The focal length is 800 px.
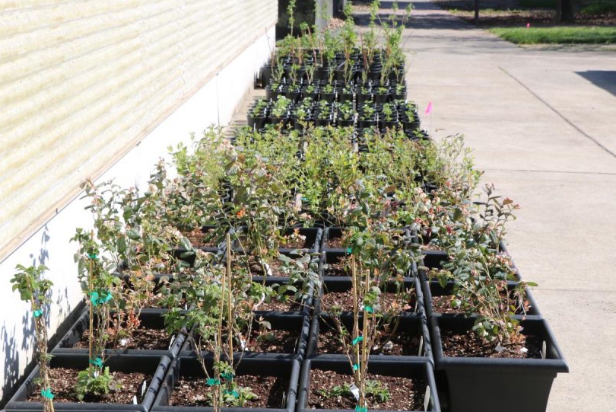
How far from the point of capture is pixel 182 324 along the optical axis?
280 cm

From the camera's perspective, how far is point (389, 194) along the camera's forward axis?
207 inches

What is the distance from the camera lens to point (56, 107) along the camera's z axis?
3487 mm

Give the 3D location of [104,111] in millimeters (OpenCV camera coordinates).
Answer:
(-1049, -486, 4135)

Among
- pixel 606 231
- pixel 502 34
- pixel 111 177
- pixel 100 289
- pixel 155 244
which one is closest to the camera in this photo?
pixel 100 289

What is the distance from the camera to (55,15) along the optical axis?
3.48 m

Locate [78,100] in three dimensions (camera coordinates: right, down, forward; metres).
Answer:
(-1.07, -0.49, 3.74)

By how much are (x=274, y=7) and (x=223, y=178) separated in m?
9.83

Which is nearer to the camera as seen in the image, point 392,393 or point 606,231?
point 392,393

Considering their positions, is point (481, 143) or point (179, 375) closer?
point (179, 375)

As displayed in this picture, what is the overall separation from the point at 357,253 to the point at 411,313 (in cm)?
84

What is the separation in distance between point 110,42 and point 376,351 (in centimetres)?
215

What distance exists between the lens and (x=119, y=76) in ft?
14.5

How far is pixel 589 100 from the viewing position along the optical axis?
35.5 ft

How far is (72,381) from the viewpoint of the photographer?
3087 millimetres

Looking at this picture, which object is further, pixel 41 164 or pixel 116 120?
pixel 116 120

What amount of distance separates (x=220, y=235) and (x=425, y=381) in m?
1.19

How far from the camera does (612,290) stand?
4.69 m

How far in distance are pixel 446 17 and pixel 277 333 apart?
24.0 meters

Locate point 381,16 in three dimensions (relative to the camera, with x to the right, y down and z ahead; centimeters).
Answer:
(236, -610, 2596)

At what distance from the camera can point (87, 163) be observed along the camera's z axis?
154 inches

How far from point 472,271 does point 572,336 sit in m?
1.01

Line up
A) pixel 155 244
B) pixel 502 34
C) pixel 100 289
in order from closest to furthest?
pixel 100 289 → pixel 155 244 → pixel 502 34
